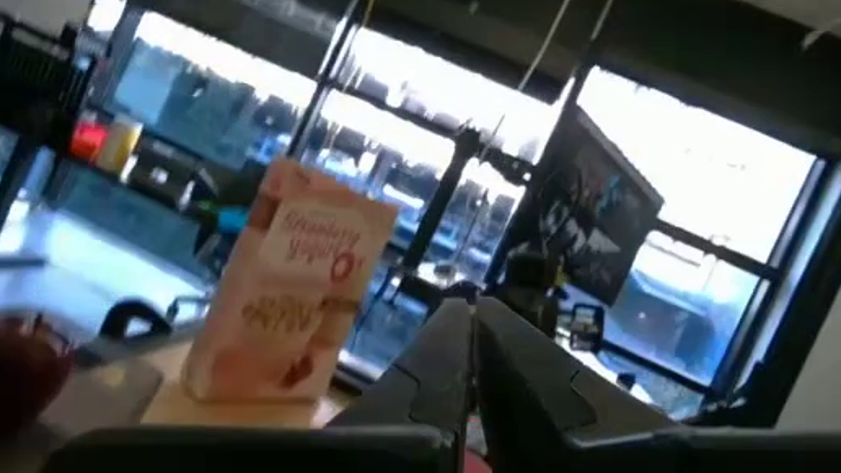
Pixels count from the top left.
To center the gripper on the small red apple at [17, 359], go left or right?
That's left.
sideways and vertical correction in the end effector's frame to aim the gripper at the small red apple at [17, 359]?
You'd move 0.297 m to the left and 0.161 m down.
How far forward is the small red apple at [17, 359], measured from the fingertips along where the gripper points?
Something like 0.219 m.
